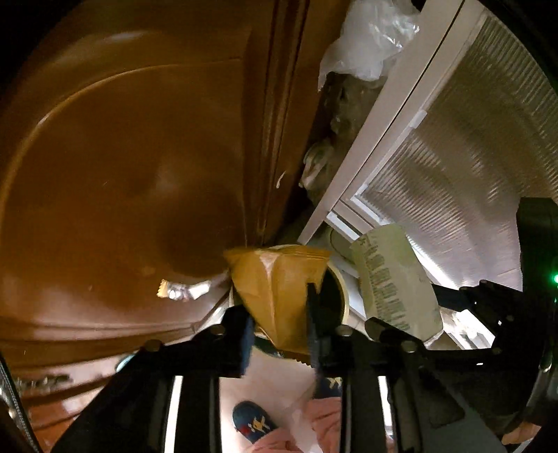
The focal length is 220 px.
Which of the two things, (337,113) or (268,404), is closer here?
(337,113)

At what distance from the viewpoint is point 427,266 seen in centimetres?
23.1

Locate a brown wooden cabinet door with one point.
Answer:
(122, 157)

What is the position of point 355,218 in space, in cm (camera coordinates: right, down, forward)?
(9.9, -2.0, 26.1)

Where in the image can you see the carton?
(394, 275)

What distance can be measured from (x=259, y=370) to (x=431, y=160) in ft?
2.07

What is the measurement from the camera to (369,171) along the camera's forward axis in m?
0.20

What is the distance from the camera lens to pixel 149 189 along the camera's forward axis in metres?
0.09

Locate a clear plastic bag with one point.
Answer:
(370, 38)

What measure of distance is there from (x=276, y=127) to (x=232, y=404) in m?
0.68

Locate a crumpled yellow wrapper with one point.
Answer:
(279, 289)

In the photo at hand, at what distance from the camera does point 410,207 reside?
206 mm

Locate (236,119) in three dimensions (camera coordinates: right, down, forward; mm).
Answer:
(-23, -65, 109)

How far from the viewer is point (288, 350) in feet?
0.32

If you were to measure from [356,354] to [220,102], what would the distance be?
0.405ft

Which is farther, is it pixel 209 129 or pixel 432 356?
pixel 209 129

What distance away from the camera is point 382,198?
22.4 cm

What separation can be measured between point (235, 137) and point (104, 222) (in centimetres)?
8.9

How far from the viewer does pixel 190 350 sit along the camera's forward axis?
0.227 ft

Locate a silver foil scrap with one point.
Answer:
(181,289)

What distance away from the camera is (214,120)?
0.314 ft

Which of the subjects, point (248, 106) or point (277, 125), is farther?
point (277, 125)
